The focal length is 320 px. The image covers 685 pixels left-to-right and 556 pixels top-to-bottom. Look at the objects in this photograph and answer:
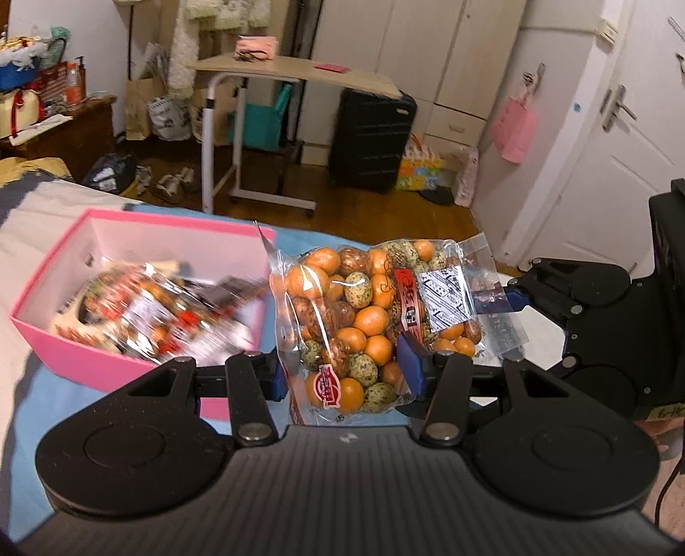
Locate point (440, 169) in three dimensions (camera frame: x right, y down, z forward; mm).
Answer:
(535, -552, 1726)

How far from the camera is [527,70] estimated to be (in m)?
1.19

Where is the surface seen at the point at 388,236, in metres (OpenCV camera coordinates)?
(0.178, -0.130, 1.394)

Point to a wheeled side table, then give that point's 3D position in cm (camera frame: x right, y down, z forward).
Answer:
(296, 73), at (-13.4, -50.4, 72.2)

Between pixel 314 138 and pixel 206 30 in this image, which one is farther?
pixel 314 138

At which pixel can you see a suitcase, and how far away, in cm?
(373,137), 142.9 cm

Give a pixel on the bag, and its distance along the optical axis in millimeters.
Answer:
(364, 325), 158 millimeters

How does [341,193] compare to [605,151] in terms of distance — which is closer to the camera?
[605,151]

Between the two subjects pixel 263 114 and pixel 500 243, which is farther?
pixel 500 243

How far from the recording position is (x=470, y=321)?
190 mm

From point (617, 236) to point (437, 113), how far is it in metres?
1.19

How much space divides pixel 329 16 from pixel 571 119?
1164 mm

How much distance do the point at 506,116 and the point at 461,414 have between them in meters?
1.60

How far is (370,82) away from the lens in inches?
31.77

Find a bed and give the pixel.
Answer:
(26,240)

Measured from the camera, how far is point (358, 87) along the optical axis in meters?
0.74

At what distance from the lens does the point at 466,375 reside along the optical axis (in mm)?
84

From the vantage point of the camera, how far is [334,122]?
157.1cm

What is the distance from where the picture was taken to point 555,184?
44.39 inches

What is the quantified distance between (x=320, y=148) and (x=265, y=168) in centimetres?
33.0

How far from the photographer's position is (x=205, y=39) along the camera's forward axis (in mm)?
1164
